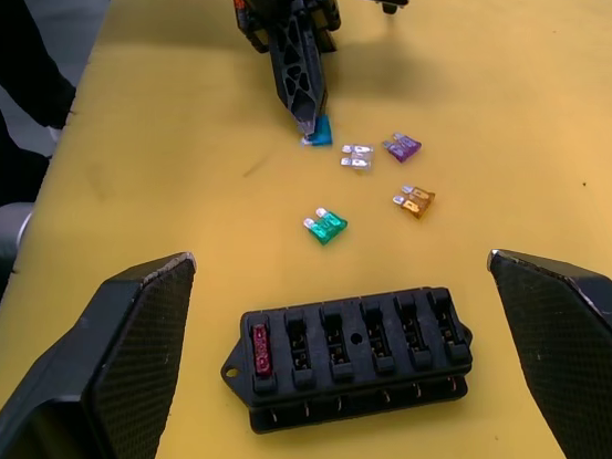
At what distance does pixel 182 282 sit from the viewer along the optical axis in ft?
0.312

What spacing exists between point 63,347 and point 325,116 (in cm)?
23.8

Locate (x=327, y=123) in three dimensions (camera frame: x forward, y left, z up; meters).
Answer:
(0.274, -0.013, 0.067)

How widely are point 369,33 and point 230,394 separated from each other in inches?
11.04

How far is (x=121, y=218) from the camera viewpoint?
0.231 m

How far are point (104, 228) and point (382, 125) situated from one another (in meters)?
0.178

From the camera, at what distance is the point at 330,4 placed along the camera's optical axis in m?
0.267

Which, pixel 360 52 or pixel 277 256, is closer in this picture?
pixel 277 256

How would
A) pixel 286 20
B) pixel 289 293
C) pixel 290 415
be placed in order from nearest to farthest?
1. pixel 290 415
2. pixel 289 293
3. pixel 286 20

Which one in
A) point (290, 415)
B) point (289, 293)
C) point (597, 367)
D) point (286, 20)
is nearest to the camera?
point (597, 367)

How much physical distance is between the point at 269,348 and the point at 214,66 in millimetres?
209

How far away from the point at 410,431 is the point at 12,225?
339 mm

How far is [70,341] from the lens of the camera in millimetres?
63

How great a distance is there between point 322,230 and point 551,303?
0.155 m

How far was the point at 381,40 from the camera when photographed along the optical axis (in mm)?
331

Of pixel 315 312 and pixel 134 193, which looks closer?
pixel 315 312

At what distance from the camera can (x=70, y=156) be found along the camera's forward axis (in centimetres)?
25.1

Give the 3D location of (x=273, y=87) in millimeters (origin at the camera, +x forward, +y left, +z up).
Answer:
(291, 22, 95)

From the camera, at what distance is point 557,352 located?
0.079 metres

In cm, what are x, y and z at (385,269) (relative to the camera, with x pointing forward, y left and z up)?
(22.5, -4.1, -2.1)

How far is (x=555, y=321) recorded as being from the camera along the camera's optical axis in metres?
0.079

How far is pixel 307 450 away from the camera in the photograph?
17.5 cm
